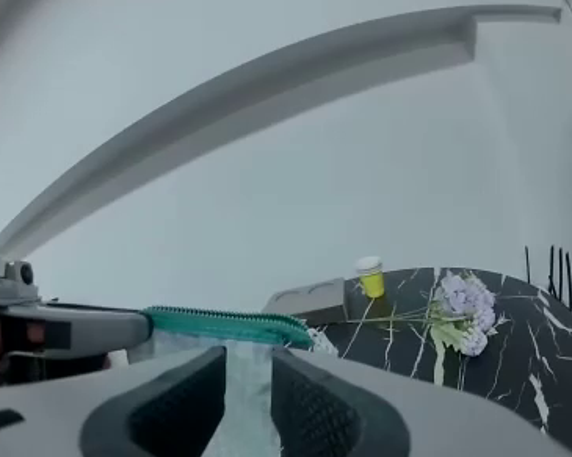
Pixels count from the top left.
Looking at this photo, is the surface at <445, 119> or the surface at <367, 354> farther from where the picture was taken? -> surface at <445, 119>
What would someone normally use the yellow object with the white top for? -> It looks like a cup, which is normally used for holding a drink.
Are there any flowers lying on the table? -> Yes, there are pale purple flowers lying on the table.
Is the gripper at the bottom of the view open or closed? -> The gripper is open, with a gap between its two dark fingers.
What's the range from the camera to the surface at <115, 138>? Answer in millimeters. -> 678
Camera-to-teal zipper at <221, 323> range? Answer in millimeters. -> 157
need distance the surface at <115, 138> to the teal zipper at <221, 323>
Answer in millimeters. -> 852
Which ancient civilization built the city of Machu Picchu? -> Machu Picchu was built by the Inca civilization in the 15th century.
